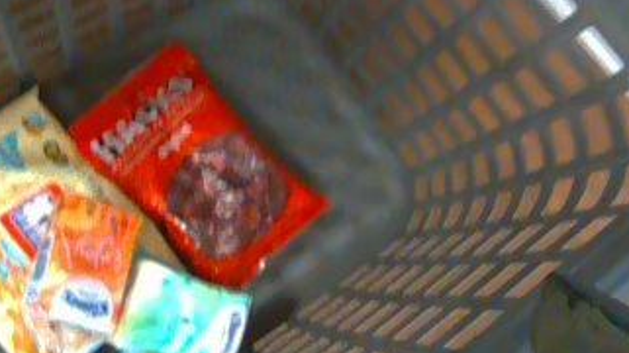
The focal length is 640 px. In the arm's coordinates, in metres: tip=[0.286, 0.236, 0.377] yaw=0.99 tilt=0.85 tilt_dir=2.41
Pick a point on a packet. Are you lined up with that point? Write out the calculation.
Packet: pixel (183, 320)
Spot straight below the gripper: (133, 332)
Error right in the picture ≈ 0.029 m
Error up in the picture ≈ 0.007 m
Picture right, in the arm's axes = (cos(yaw), sin(yaw)) = (cos(0.99), sin(0.99)) = (0.549, 0.836)
Picture up, in the arm's axes = (-sin(yaw), cos(yaw)) = (-0.836, 0.549)
Move = error right × picture right + error up × picture up = 0.029 × (0.549, 0.836) + 0.007 × (-0.836, 0.549) = (0.010, 0.028) m
Goal = tip + move = (0.286, 0.236) + (0.010, 0.028) = (0.296, 0.264) m
Length of the move = √(0.010² + 0.028²) = 0.030 m
Lined up (within 0.02 m)? 0.030 ≥ 0.02, so no
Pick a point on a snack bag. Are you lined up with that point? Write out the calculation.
Snack bag: pixel (161, 136)
Spot straight below the gripper: (133, 332)
Error right in the picture ≈ 0.013 m
Error up in the picture ≈ 0.128 m
Picture right, in the arm's axes = (cos(yaw), sin(yaw)) = (cos(0.99), sin(0.99)) = (0.549, 0.836)
Picture up, in the arm's axes = (-sin(yaw), cos(yaw)) = (-0.836, 0.549)
Move = error right × picture right + error up × picture up = 0.013 × (0.549, 0.836) + 0.128 × (-0.836, 0.549) = (-0.100, 0.081) m
Goal = tip + move = (0.286, 0.236) + (-0.100, 0.081) = (0.186, 0.317) m
Length of the move = √((-0.100)² + 0.081²) = 0.129 m
Lined up (within 0.02 m)? 0.129 ≥ 0.02, so no
